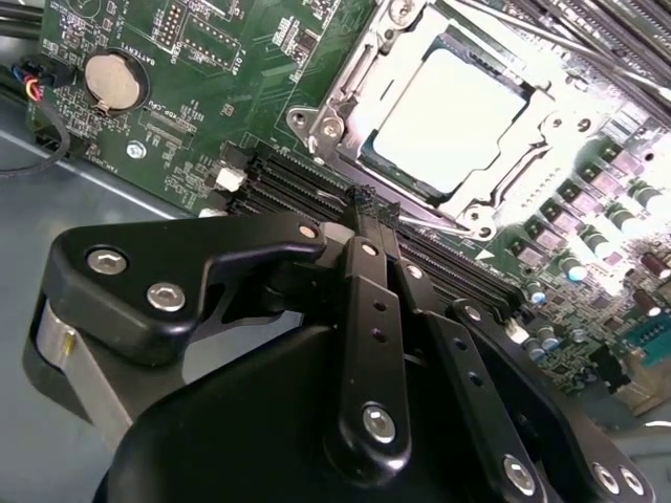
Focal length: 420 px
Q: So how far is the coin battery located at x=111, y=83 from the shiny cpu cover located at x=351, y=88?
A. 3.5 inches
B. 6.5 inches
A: A.
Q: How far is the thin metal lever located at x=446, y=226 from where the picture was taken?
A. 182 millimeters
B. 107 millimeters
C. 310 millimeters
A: A.
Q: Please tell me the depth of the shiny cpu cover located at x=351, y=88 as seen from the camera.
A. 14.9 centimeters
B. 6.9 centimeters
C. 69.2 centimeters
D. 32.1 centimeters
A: A.
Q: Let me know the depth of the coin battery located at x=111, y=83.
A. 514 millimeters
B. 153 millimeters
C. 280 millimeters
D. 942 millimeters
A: B.
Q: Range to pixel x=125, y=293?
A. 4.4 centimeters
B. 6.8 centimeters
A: B.
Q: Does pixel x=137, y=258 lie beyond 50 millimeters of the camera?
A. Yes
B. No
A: A.
